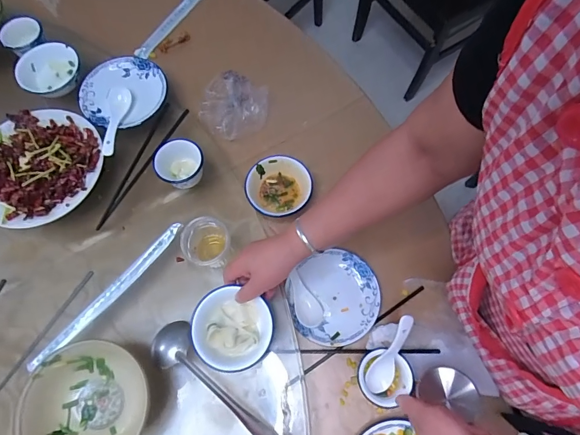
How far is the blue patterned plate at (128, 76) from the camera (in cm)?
69.0
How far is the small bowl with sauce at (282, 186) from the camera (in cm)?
65.1
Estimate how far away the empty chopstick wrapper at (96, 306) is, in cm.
56.3
